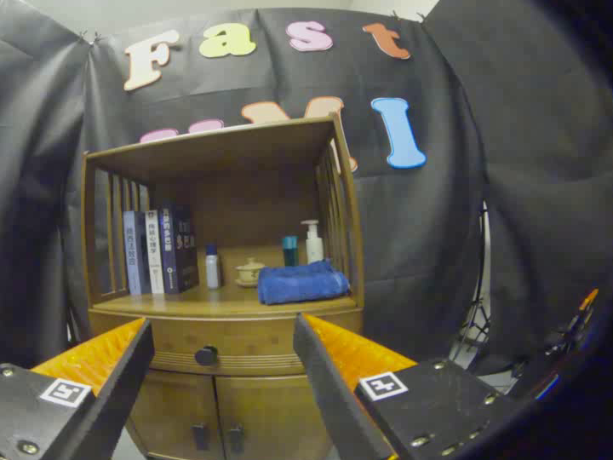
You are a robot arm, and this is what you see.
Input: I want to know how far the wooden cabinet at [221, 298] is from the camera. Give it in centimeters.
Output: 59.5 centimeters.
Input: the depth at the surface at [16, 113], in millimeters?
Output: 433 millimeters.
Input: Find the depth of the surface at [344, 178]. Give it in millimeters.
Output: 525 millimeters.
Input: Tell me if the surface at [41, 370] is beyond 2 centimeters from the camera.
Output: Yes.
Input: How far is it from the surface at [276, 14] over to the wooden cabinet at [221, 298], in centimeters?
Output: 143.0 centimeters.
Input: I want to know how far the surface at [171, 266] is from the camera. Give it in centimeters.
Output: 64.4 centimeters.
